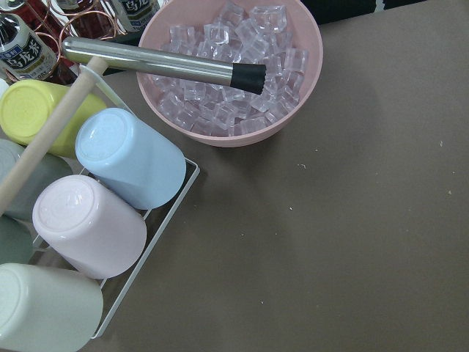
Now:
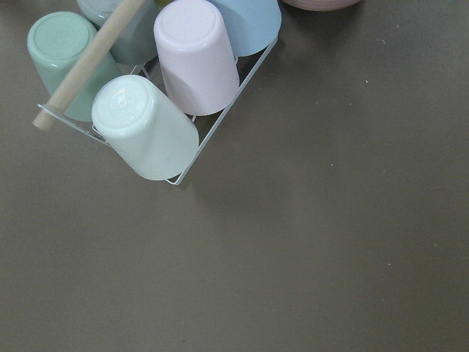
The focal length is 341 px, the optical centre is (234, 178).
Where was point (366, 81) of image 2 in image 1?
[290, 208]
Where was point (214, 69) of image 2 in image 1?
[103, 243]
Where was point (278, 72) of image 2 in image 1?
[202, 203]
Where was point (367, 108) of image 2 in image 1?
[293, 236]
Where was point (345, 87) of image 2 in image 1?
[270, 215]
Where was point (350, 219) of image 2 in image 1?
out of view
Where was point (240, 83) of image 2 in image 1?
[164, 218]
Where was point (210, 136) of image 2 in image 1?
[135, 277]
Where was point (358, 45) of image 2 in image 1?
[279, 170]
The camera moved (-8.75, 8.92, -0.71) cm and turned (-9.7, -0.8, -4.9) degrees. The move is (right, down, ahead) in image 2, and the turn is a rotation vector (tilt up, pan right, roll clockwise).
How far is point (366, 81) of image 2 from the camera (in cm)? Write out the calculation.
Same point in image 1: (290, 208)
Lens distortion: small
With the camera's turn undone = (290, 208) rotated by (9.7, 0.8, 4.9) degrees = (295, 155)
Disparity in y = 155 - 81 = 74 px
Pixels from centre = 155 - 178 = -23 px
Depth = (focal length * move down - pixels from centre * move ahead) / disparity = (341 * 8.92 - (-23) * (-0.71)) / 74 = (3041.72 - 16.33) / 74 = 3025.39 / 74 = 40.9 cm
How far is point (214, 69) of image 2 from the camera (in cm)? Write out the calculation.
Same point in image 1: (103, 243)
Lens distortion: small
With the camera's turn undone = (103, 243) rotated by (9.7, 0.8, 4.9) degrees = (108, 173)
Disparity in x = 108 - 214 = -106 px
Pixels from centre = 108 - 234 = -126 px
Depth = (focal length * move right - pixels from centre * move ahead) / disparity = (341 * (-8.75) - (-126) * (-0.71)) / (-106) = (-2983.75 - 89.46) / (-106) = -3073.21 / (-106) = 29.0 cm
